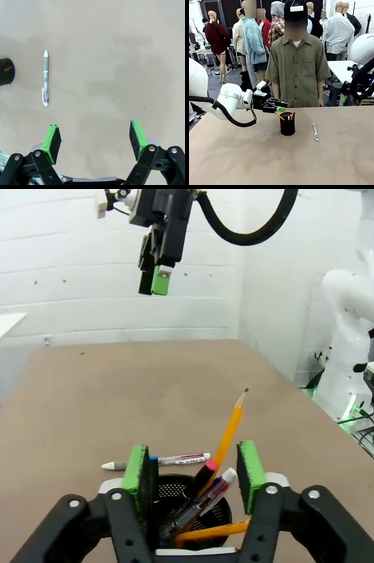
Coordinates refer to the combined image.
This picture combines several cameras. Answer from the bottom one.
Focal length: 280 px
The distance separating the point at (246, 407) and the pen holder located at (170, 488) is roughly 30.0 cm.
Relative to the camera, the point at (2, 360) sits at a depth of 156.6 cm.
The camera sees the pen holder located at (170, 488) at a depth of 20.9 cm.
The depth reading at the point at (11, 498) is 26.6 cm.
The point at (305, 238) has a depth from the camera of 160.2 cm.
